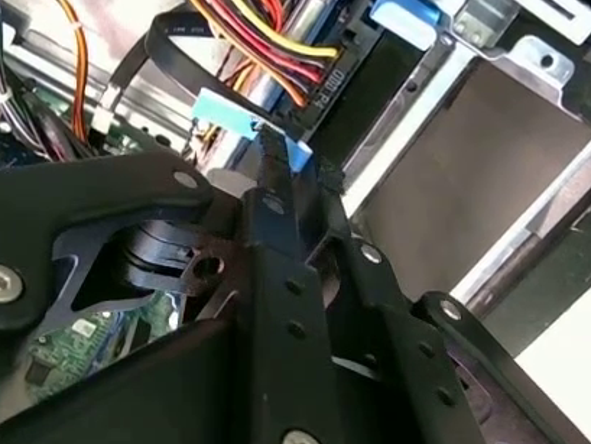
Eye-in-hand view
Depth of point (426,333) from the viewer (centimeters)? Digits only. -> 10.0
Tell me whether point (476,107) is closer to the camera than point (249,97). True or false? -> false
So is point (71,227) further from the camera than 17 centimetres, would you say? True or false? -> false
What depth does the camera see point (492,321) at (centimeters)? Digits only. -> 16.7
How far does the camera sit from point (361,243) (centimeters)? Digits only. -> 12.7
